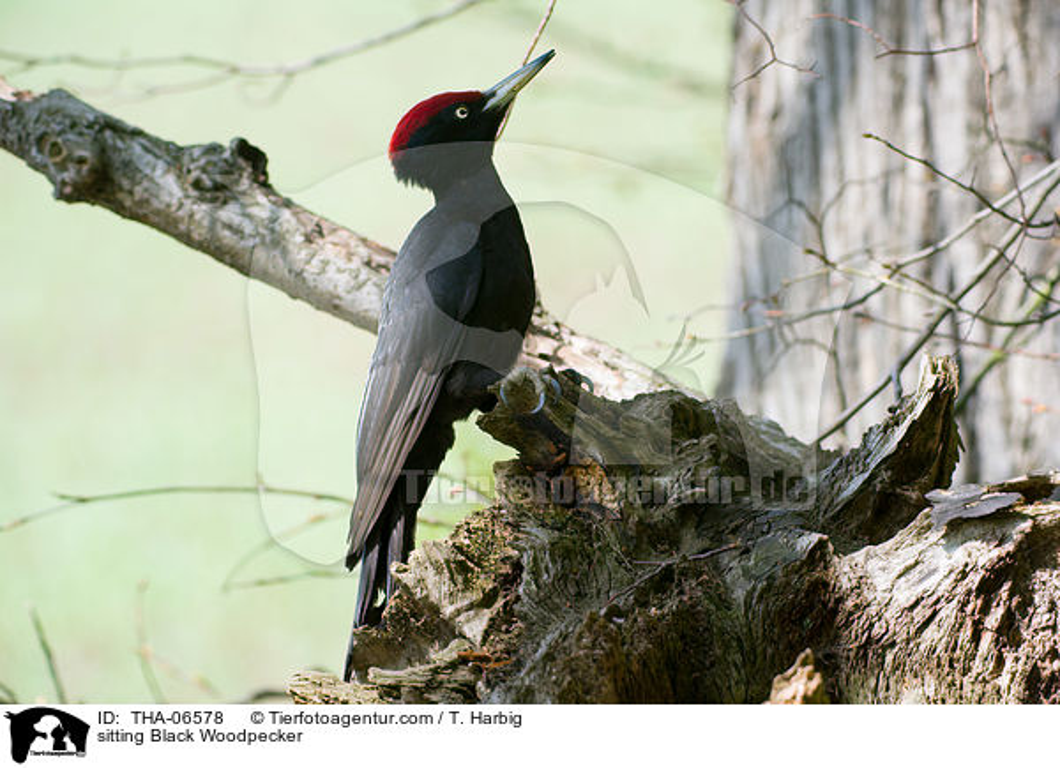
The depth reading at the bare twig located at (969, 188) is 44.0 inches.
